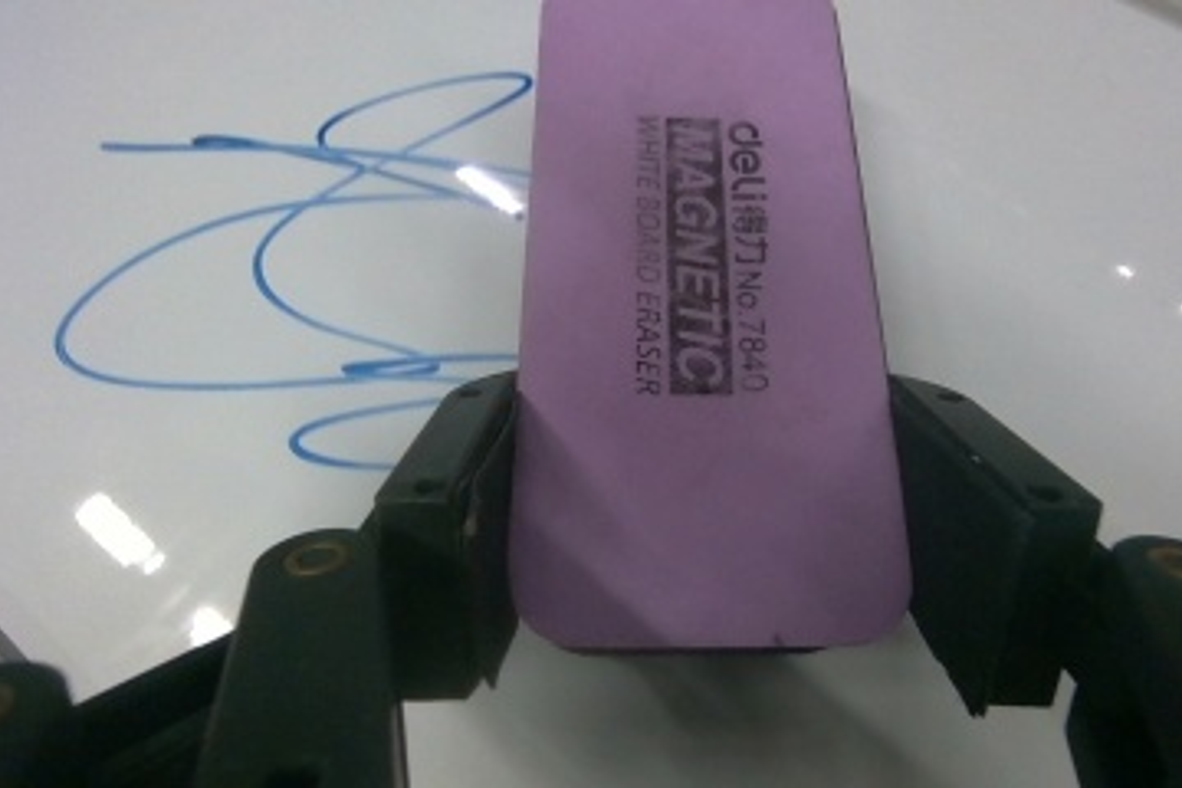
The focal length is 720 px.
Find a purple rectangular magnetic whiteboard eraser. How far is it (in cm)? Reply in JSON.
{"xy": [710, 523], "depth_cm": 8.5}
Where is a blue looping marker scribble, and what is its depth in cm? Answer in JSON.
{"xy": [405, 169], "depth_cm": 14.6}
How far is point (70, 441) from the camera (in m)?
0.127
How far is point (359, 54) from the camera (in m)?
0.156
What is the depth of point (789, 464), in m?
0.086
